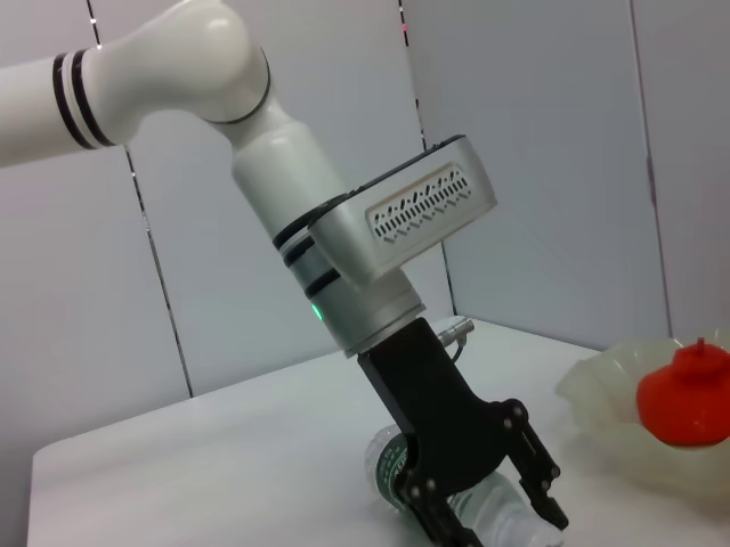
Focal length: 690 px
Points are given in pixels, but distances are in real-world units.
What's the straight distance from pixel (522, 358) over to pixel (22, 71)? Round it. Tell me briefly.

approx 23 in

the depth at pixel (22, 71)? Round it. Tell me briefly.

19 in from the camera.

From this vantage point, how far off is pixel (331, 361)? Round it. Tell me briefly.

Looks like 37 in.

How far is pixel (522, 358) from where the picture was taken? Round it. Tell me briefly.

The camera is 32 in from pixel (522, 358).

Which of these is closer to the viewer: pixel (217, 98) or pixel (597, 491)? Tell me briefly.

It's pixel (217, 98).

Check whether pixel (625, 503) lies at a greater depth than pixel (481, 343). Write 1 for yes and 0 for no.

0

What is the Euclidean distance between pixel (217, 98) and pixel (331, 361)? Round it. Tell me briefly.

Approximately 22 in.

